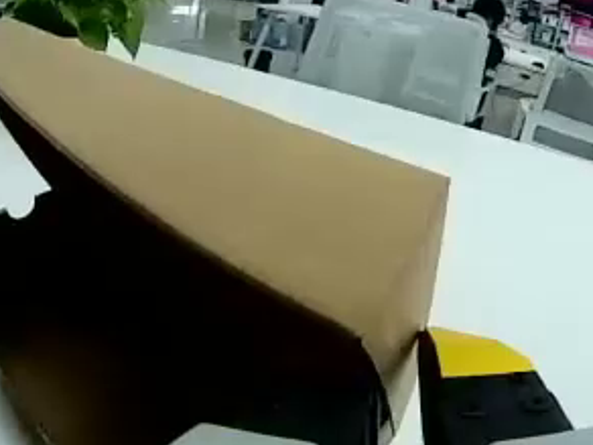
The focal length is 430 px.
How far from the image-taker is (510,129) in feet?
7.945

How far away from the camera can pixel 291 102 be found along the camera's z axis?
88.0 centimetres

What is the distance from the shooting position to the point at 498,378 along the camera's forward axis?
3.25 inches

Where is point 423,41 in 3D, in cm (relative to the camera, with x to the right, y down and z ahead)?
(30.9, -44.6, 95.8)

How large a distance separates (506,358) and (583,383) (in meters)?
0.310

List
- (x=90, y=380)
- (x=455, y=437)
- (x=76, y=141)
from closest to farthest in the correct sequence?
(x=455, y=437) < (x=76, y=141) < (x=90, y=380)

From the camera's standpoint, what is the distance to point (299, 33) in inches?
132.01

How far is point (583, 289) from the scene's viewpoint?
1.362ft

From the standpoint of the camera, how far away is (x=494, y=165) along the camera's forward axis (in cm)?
71.8

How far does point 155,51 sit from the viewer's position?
1.134 metres

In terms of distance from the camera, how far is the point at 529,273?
1.453 feet

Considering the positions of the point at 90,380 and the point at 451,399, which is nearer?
the point at 451,399

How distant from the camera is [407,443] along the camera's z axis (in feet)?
0.870

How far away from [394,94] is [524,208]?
526 mm

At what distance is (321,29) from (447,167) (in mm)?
592

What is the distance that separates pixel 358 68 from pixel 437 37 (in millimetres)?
218

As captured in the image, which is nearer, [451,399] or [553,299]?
[451,399]

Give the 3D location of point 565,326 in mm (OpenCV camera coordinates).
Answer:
(263, 119, 366)

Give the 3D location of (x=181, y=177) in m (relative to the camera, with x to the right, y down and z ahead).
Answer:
(-0.028, -0.010, 0.100)

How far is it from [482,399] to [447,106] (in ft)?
3.254

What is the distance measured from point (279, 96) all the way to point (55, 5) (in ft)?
1.699

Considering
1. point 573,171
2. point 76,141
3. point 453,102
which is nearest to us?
point 76,141
